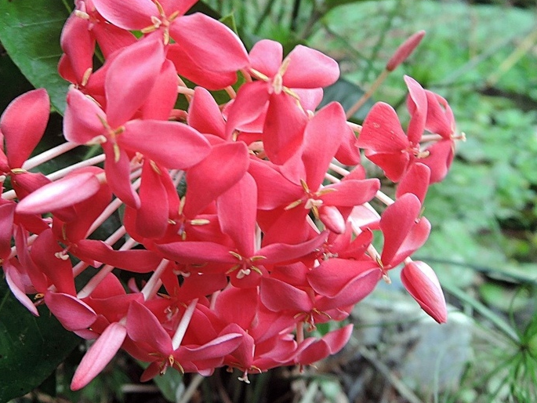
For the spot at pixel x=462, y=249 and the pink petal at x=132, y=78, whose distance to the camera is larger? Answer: spot at pixel x=462, y=249
